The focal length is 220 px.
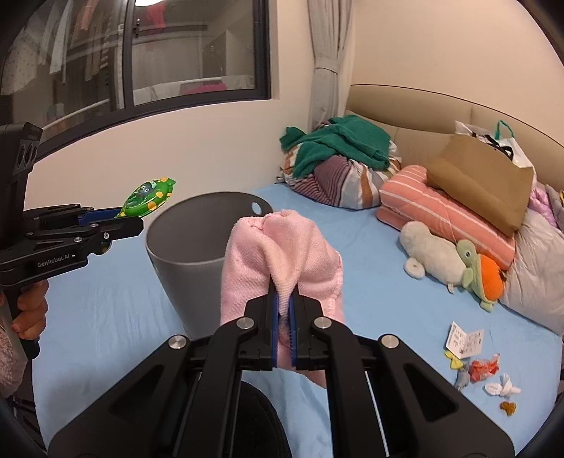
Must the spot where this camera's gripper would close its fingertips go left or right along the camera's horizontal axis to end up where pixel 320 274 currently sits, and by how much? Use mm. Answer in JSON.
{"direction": "right", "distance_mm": 21}

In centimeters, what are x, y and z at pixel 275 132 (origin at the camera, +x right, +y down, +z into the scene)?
(-3.4, -51.4, 111.8)

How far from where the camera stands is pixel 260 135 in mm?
1077

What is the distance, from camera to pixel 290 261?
0.385 feet

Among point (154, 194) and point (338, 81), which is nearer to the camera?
point (154, 194)

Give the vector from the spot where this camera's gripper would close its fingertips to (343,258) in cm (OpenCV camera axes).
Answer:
(19.5, 6.5, 53.8)

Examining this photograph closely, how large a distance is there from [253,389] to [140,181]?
2.949 feet

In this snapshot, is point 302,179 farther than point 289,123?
No

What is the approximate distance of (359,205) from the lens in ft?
2.99

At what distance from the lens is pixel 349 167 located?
2.774ft

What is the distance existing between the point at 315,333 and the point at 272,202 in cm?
96.3

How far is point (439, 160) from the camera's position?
0.63 m

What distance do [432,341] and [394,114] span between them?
3.902ft

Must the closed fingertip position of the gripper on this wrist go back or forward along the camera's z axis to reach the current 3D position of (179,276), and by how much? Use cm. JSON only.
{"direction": "forward", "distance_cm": 12.3}

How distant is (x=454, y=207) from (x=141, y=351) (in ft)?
3.36

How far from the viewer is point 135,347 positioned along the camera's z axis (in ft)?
1.25

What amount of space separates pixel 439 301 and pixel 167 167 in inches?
44.97

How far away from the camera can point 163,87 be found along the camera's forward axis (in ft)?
2.80

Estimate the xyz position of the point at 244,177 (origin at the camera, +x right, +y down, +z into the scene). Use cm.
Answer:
(-19.4, -26.0, 112.4)

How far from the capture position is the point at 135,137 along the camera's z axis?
2.327ft

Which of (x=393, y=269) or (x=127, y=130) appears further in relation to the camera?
(x=127, y=130)

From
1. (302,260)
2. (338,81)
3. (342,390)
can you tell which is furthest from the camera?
(338,81)

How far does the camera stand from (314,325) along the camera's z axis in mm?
75

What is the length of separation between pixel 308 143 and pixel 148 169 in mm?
747

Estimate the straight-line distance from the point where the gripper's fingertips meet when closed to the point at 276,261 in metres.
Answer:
0.02

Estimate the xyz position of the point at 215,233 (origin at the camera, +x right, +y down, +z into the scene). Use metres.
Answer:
(-0.145, 0.015, 0.463)

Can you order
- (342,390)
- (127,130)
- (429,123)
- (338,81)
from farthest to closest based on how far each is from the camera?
(338,81)
(429,123)
(127,130)
(342,390)
